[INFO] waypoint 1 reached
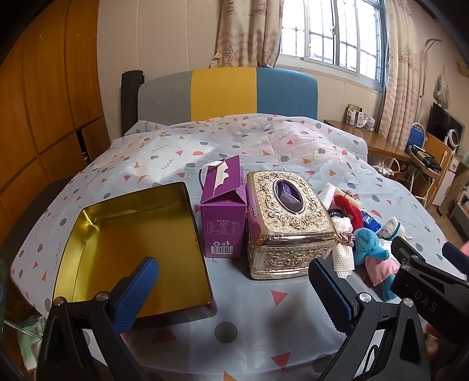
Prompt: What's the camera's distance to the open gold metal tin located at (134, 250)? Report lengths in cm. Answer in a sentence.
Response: The distance from the camera to the open gold metal tin located at (134, 250) is 30.5 centimeters.

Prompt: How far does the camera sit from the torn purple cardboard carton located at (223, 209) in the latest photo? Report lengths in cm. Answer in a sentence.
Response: The torn purple cardboard carton located at (223, 209) in the latest photo is at a depth of 23.3 centimeters.

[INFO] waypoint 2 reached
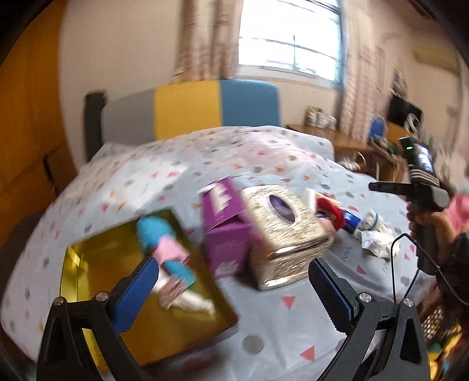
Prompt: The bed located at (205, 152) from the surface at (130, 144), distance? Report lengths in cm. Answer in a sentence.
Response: Measured point to point, the bed located at (205, 152) and the surface at (130, 144) are 50.1 centimeters apart.

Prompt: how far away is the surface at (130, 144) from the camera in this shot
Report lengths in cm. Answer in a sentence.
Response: Measured from the camera, the surface at (130, 144) is 89.9 centimeters away.

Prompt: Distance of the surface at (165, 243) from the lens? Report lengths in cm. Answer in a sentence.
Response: The distance from the camera to the surface at (165, 243) is 28.6 centimeters.

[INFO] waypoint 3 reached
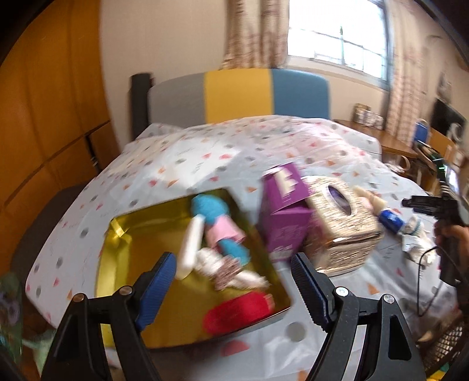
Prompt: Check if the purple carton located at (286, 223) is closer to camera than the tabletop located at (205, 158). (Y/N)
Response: Y

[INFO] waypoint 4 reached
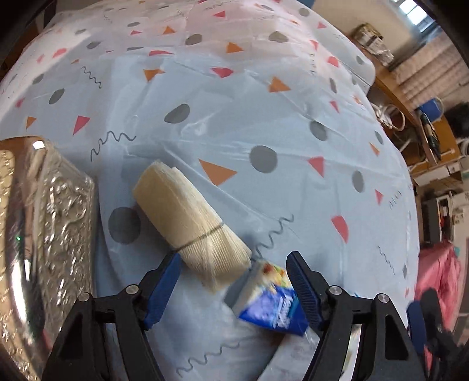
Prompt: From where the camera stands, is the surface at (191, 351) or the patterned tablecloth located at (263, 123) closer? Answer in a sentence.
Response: In the depth comparison of the surface at (191, 351) and the patterned tablecloth located at (263, 123), the closer one is the surface at (191, 351).

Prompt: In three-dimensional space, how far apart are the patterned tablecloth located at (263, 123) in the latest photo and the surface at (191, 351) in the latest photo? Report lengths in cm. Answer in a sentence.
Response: A straight line from the patterned tablecloth located at (263, 123) in the latest photo to the surface at (191, 351) in the latest photo would be 24.6 centimeters long.

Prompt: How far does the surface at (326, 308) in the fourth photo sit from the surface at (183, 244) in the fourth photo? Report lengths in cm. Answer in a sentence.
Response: Between the surface at (183, 244) in the fourth photo and the surface at (326, 308) in the fourth photo, the distance is 9.4 centimeters.

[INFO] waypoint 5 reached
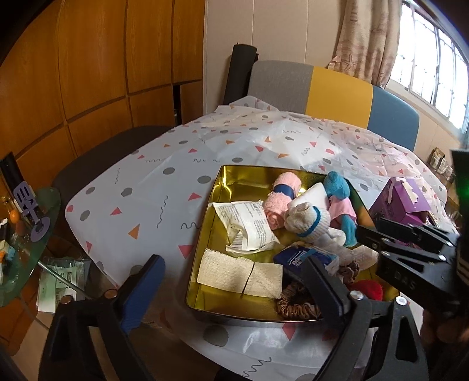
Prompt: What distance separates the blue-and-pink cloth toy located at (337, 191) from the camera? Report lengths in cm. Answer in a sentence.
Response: The range from the camera to the blue-and-pink cloth toy located at (337, 191) is 28.4 centimeters.

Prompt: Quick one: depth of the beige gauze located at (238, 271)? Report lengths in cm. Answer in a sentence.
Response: The z-distance from the camera to the beige gauze located at (238, 271) is 21.0 centimeters.

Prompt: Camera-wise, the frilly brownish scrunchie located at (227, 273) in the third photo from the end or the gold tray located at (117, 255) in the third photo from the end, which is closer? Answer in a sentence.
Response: Of the frilly brownish scrunchie located at (227, 273) in the third photo from the end and the gold tray located at (117, 255) in the third photo from the end, the shallower in depth is the frilly brownish scrunchie.

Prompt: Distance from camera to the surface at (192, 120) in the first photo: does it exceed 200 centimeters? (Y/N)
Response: N

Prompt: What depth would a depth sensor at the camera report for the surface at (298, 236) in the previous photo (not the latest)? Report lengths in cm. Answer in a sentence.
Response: The scene depth at the surface at (298, 236) in the previous photo (not the latest) is 17.3 centimeters.

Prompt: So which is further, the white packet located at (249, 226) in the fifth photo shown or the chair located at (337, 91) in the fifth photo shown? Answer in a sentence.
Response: Of the pair the white packet located at (249, 226) in the fifth photo shown and the chair located at (337, 91) in the fifth photo shown, the one farther out is the chair.

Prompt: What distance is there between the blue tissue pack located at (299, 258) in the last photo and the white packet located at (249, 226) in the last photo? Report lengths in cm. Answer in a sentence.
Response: The actual distance between the blue tissue pack located at (299, 258) in the last photo and the white packet located at (249, 226) in the last photo is close to 8.2 centimeters.

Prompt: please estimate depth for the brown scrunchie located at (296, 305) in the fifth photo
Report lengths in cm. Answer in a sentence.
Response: The brown scrunchie located at (296, 305) in the fifth photo sits 18.1 centimeters from the camera.

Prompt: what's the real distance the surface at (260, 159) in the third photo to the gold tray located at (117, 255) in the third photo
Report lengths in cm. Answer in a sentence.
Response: As the crow flies, the surface at (260, 159) in the third photo to the gold tray located at (117, 255) in the third photo is 54.2 centimeters.

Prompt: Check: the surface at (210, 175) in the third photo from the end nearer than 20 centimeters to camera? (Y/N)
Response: N

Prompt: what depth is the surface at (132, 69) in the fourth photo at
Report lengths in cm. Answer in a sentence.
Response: The range from the camera to the surface at (132, 69) in the fourth photo is 15.5 centimeters.

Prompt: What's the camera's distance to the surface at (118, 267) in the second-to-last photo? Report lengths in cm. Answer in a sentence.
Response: As far as I can tell, the surface at (118, 267) in the second-to-last photo is 12.2 centimeters from the camera.

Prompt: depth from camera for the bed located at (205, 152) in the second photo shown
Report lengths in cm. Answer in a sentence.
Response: The scene depth at the bed located at (205, 152) in the second photo shown is 81.6 centimeters.

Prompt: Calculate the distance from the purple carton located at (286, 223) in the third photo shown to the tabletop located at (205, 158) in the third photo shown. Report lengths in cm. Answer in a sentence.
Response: In the real scene, the purple carton located at (286, 223) in the third photo shown and the tabletop located at (205, 158) in the third photo shown are separated by 43.2 centimeters, point to point.

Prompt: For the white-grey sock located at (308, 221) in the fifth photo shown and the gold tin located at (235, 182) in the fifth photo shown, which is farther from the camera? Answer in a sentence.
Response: Between the white-grey sock located at (308, 221) in the fifth photo shown and the gold tin located at (235, 182) in the fifth photo shown, the more distant from the lens is the gold tin.

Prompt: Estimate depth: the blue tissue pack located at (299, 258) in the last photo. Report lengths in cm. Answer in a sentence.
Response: The depth of the blue tissue pack located at (299, 258) in the last photo is 20.7 centimeters.

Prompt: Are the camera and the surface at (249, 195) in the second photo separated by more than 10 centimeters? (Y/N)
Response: Y

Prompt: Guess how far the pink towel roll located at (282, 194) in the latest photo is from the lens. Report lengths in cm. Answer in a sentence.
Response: Measured from the camera, the pink towel roll located at (282, 194) in the latest photo is 29.6 centimeters away.

